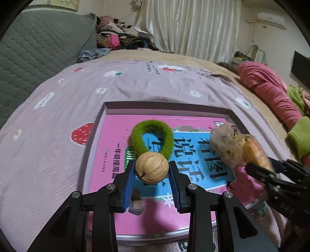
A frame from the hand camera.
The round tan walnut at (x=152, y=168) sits 0.101 m from the camera.
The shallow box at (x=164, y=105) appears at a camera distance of 0.241 m.
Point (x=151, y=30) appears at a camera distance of 1.597 m.
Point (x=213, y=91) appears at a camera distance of 0.362 m.
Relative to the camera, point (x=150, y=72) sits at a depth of 0.430 m.
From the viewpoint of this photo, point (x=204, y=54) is 2.000 m away.
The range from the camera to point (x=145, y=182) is 0.105 m.
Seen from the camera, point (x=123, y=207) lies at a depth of 0.065 m.
